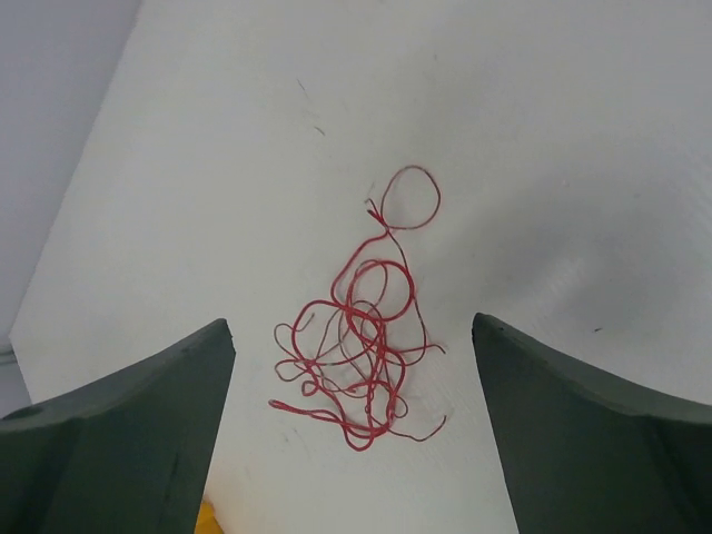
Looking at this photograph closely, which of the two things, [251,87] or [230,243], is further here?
[230,243]

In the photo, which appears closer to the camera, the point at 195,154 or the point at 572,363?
the point at 572,363

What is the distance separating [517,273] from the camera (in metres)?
0.27

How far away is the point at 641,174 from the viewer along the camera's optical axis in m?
0.23

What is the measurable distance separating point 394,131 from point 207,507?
1.468 feet

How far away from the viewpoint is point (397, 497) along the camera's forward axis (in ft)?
1.10

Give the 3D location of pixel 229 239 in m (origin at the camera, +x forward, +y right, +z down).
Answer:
(0.421, -0.124, -0.032)

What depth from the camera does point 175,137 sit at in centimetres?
45.8

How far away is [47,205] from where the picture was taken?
2.069 ft

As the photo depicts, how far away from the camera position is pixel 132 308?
54.3 centimetres

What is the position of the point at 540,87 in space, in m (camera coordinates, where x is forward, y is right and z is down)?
(0.249, 0.106, -0.108)

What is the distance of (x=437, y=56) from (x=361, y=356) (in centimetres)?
22.3

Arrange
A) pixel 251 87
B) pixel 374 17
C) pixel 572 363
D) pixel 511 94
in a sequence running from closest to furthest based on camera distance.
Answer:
pixel 572 363, pixel 511 94, pixel 374 17, pixel 251 87

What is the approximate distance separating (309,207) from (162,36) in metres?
0.28

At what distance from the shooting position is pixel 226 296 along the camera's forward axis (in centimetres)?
43.2

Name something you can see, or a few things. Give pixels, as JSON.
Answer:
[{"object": "cables", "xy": [362, 334]}]

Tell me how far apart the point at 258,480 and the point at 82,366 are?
0.39 meters

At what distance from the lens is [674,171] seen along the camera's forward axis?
0.22m
